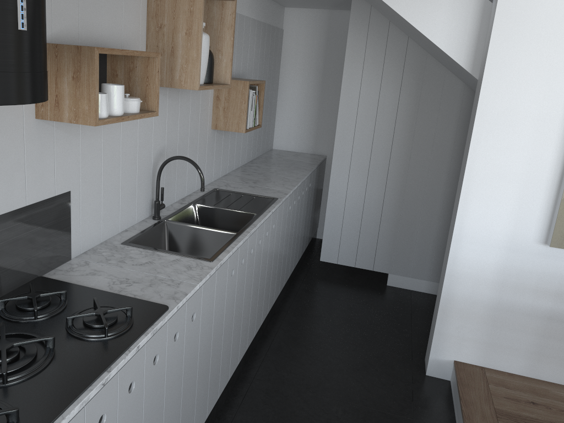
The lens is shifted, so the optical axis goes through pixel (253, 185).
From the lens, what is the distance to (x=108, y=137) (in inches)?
85.2

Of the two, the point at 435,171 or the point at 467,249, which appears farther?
the point at 435,171

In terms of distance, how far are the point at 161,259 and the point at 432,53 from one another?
98.0 inches

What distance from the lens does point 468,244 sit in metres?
2.71

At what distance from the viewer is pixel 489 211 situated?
2.64m

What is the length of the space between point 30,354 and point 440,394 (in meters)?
2.32

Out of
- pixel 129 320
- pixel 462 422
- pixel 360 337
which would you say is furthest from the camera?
pixel 360 337

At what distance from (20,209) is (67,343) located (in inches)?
21.1

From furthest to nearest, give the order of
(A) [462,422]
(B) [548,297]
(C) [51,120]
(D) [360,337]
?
(D) [360,337] → (B) [548,297] → (A) [462,422] → (C) [51,120]

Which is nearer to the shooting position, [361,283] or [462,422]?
[462,422]

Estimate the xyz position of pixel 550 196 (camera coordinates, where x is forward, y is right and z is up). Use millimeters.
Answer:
(2538, 1547, -57)

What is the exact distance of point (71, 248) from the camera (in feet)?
6.64

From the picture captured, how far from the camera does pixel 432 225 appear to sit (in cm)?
393

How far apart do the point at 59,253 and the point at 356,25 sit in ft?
9.33

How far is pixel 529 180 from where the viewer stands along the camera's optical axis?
8.37 ft

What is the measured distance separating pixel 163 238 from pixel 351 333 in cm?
157

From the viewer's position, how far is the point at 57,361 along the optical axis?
136cm

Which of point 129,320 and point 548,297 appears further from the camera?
point 548,297

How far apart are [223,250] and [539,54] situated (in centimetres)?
183

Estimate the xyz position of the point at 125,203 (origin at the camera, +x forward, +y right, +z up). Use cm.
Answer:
(239, -63, -9)

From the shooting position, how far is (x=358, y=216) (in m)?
4.09

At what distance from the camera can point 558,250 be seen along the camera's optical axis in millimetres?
2581

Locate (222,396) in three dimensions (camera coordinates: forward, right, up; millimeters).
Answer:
(2498, -159, -1082)
